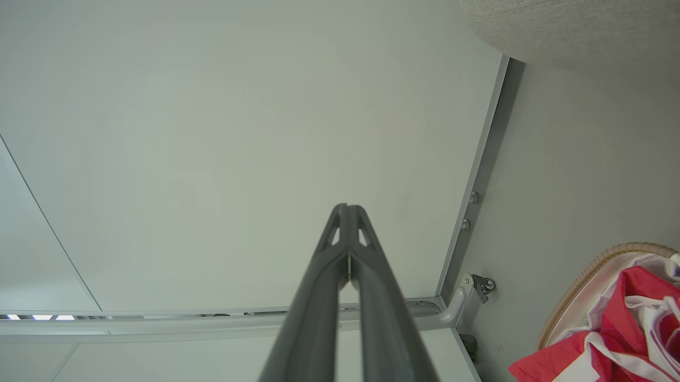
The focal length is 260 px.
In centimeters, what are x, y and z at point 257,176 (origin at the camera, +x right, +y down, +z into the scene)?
(-20.9, -3.4, 66.8)

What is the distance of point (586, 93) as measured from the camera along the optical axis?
0.462 m

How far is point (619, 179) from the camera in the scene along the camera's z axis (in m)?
0.411

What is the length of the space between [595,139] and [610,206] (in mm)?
121

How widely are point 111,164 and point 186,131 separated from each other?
0.696ft

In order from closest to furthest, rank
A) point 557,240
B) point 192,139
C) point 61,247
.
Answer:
1. point 557,240
2. point 192,139
3. point 61,247

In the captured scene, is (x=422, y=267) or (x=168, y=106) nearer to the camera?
(x=168, y=106)

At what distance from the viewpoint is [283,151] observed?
0.643 m

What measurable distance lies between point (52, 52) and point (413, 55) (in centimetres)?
76.1

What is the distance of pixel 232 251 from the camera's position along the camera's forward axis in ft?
2.521

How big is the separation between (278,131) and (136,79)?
12.44 inches

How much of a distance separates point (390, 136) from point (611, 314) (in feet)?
1.628

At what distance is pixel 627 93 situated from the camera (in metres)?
0.394

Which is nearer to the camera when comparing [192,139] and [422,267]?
[192,139]

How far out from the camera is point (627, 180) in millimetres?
399

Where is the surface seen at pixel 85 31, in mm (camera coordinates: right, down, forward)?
(-513, -321, 493)

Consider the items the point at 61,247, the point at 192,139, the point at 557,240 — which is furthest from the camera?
the point at 61,247

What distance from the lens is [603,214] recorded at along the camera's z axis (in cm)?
43.8

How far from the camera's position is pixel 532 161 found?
59.6cm

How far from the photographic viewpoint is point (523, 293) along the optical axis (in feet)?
2.040

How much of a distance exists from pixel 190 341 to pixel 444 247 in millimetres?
836

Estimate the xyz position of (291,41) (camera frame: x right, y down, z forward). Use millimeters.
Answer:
(-99, -310, 538)

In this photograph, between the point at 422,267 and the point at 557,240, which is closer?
the point at 557,240
